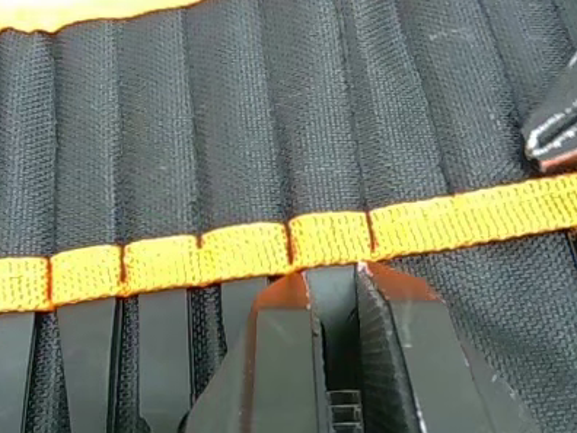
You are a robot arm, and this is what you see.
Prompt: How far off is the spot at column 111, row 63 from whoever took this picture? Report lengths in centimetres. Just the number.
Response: 12.4

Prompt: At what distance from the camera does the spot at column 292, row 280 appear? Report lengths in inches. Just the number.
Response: 3.6

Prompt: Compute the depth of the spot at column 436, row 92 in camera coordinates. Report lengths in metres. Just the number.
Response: 0.115

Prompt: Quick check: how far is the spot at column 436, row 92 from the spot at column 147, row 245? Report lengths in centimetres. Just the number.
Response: 6.4

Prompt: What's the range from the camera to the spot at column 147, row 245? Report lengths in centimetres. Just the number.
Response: 10.6

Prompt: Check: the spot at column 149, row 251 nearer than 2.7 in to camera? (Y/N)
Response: N

